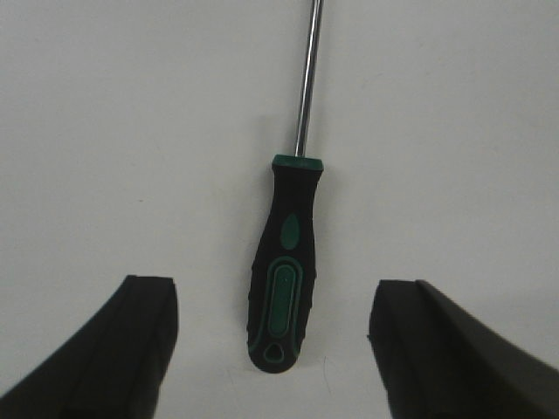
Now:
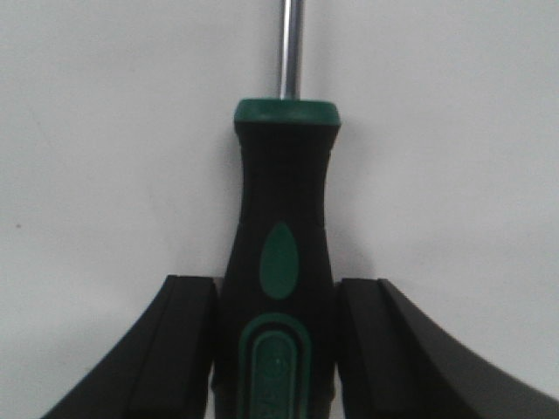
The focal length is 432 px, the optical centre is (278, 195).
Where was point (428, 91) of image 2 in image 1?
[354, 135]
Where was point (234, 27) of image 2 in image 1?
[252, 100]
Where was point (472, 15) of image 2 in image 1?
[376, 97]
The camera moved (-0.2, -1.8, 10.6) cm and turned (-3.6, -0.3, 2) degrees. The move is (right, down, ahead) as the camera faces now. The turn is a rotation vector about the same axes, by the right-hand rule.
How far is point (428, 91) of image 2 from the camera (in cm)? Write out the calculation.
Same point in image 1: (354, 135)
Lens distortion: small
Without the rotation = (354, 135) rotated by (3.6, 0.3, -2) degrees = (355, 104)
Parallax in x = 355 - 428 = -73 px
Pixels from centre = 355 - 278 = 77 px
Depth = (focal length · move right - pixels from centre · move ahead) / parallax = (432 · (-0.2) - 77 · 10.6) / (-73) = (-86.4 - 816.2) / (-73) = -902.6 / (-73) = 12.4 cm
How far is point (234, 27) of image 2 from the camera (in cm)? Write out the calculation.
Same point in image 1: (252, 100)
Lens distortion: small
Without the rotation = (252, 100) rotated by (3.6, 0.3, -2) degrees = (250, 72)
Parallax in y = 72 - 27 = 45 px
Pixels from centre = 72 - 195 = -123 px
Depth = (focal length · move down - pixels from centre · move ahead) / parallax = (432 · (-1.8) - (-123) · 10.6) / 45 = (-777.6 - (-1303.8)) / 45 = 526.2 / 45 = 11.7 cm
